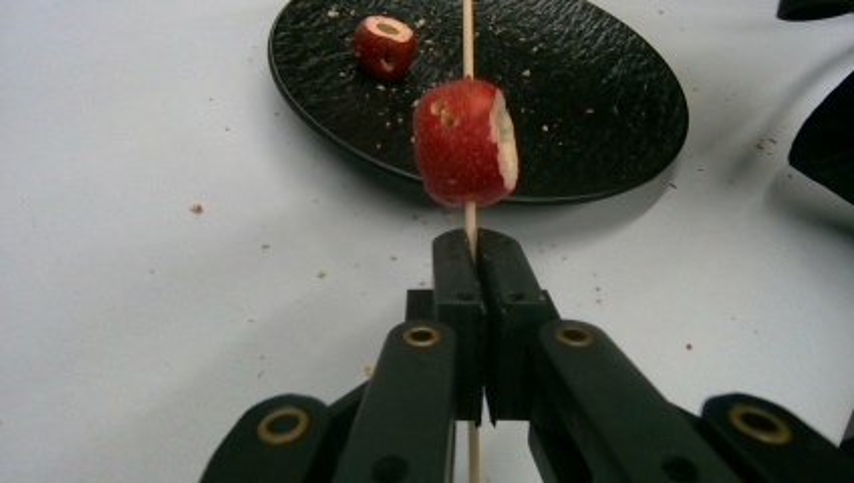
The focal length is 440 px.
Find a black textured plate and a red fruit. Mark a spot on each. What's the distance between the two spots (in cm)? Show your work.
Black textured plate: at (589, 83), depth: about 23.7 cm
Red fruit: at (466, 157), depth: about 8.6 cm
Gap in the image plane: about 10.7 cm
Depth gap = 23.7 - 8.6 = 15.1 cm
Distance = sqrt(gap in the image plane^2 + depth gap^2) = sqrt(10.7^2 + 15.1^2) = 18.5 cm
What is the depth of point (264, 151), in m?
0.189
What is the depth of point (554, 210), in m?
0.190
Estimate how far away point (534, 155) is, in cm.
19.2
